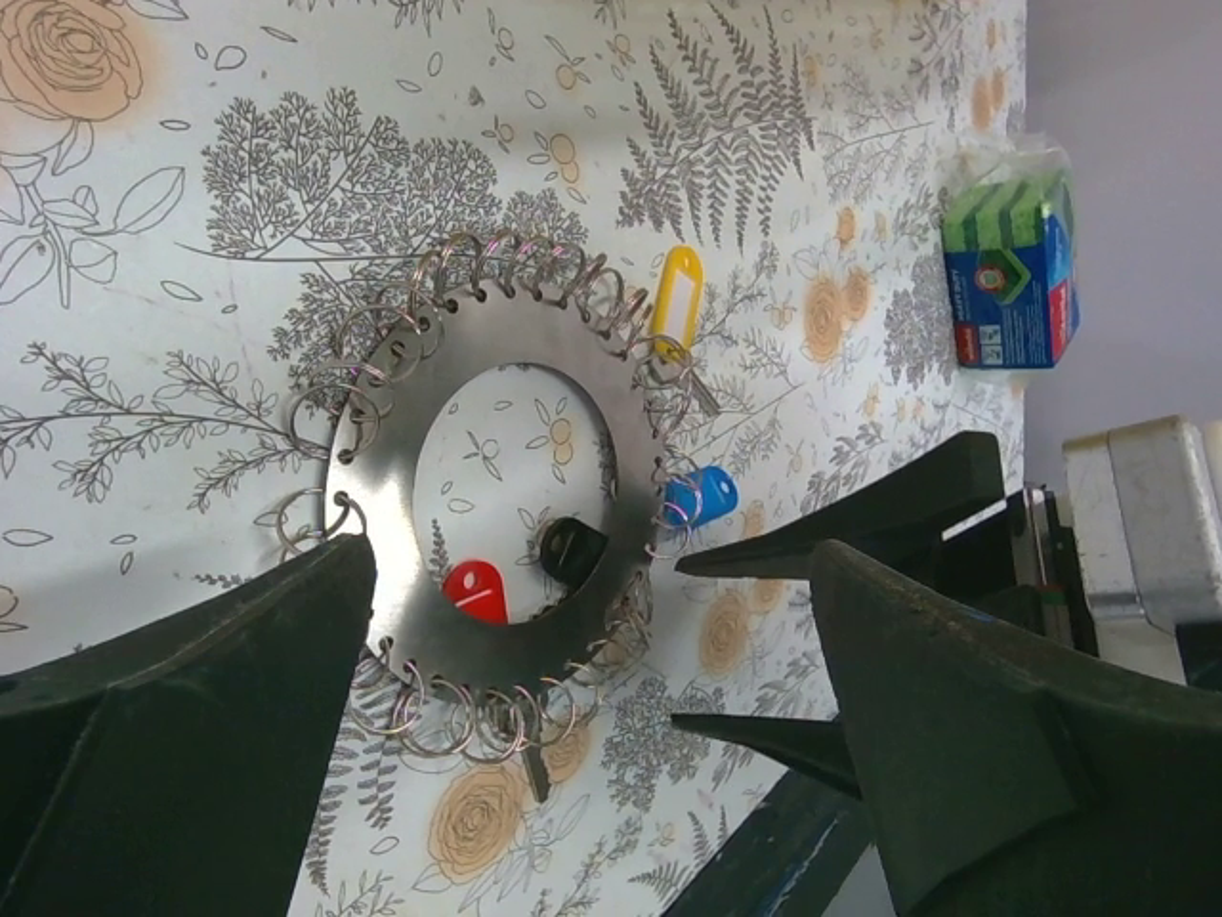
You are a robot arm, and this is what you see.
(1) From the camera, how far is the red tag at column 472, row 587?
Solution: 24.0 cm
(2) From the camera, how far is the yellow tag at column 680, row 287?
Solution: 30.3 cm
(3) From the camera, how far is the blue key?
Solution: 31.8 cm
